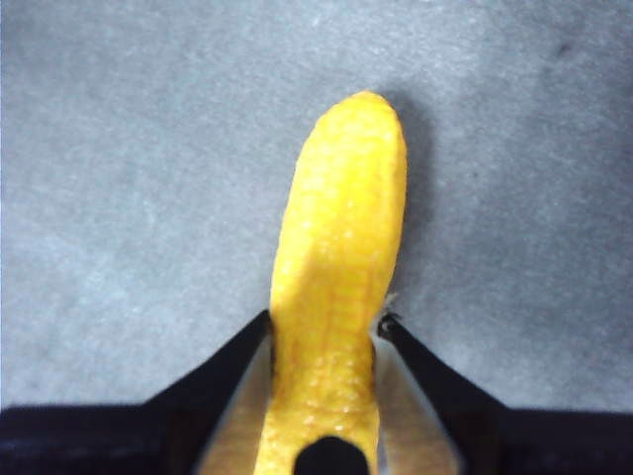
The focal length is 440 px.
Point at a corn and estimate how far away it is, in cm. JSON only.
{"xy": [341, 228], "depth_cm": 11.7}
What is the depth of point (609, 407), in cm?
14.0
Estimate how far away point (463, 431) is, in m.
0.070
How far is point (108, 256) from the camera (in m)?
0.168
